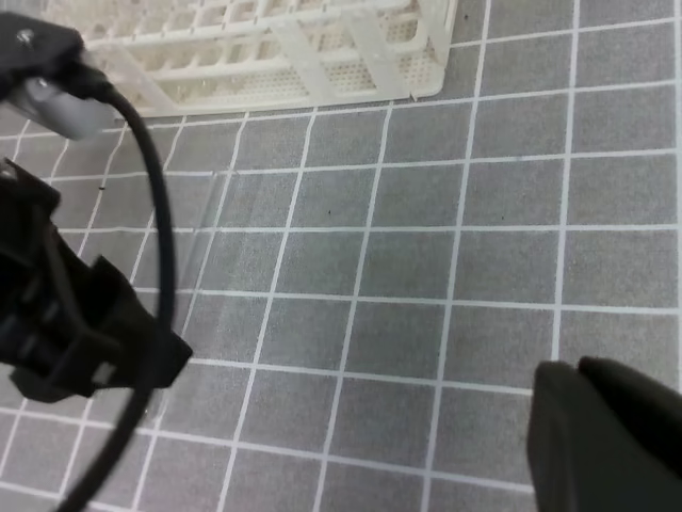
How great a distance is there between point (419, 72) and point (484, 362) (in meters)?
0.158

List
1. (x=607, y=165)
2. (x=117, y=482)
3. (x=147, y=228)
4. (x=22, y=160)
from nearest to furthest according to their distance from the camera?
1. (x=607, y=165)
2. (x=117, y=482)
3. (x=147, y=228)
4. (x=22, y=160)

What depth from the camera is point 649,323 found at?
268 mm

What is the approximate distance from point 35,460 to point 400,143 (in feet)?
0.855

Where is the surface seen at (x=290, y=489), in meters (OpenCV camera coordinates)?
(-0.018, 0.097, 0.294)

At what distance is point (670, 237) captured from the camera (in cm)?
27.9

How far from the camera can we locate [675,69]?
31.0 centimetres

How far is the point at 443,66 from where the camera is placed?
35.5 centimetres

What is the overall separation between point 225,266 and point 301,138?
8.8cm

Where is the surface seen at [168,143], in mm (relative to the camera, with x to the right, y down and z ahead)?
(-103, -84, 417)

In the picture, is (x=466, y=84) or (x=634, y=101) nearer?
(x=634, y=101)

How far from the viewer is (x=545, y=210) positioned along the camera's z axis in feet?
0.999

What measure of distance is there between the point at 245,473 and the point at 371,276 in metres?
0.112

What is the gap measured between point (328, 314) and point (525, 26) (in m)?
0.189

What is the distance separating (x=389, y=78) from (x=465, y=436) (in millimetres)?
188

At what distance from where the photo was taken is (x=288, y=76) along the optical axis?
371 millimetres

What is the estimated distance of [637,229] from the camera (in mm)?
285

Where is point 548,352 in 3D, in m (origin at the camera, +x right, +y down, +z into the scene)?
(0.093, 0.033, 0.278)

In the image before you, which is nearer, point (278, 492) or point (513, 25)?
point (278, 492)

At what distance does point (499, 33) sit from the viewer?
0.357 meters

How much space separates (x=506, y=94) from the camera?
33.9 cm

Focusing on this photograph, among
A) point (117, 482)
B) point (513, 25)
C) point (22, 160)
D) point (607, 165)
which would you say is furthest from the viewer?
point (22, 160)
